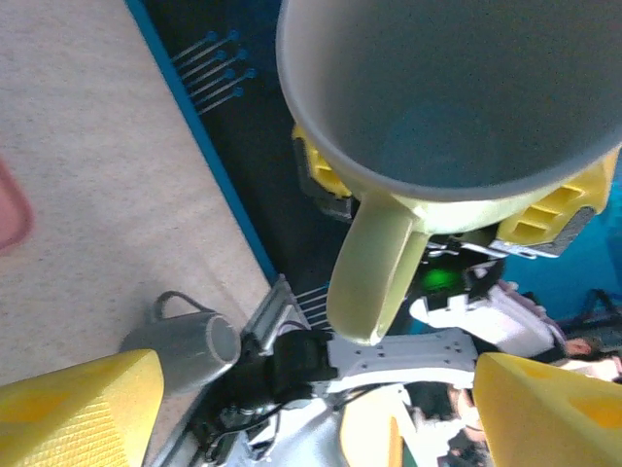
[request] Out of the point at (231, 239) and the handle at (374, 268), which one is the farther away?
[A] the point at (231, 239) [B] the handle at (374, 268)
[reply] [A] the point at (231, 239)
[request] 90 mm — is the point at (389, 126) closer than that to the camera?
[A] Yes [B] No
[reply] [B] No
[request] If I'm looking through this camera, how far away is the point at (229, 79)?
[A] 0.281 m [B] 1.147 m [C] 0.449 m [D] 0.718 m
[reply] [D] 0.718 m
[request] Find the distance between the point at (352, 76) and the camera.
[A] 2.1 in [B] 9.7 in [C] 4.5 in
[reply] [C] 4.5 in
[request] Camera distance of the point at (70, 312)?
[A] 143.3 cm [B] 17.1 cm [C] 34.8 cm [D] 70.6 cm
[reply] [C] 34.8 cm
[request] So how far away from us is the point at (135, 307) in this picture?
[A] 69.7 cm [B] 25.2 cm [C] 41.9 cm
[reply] [C] 41.9 cm
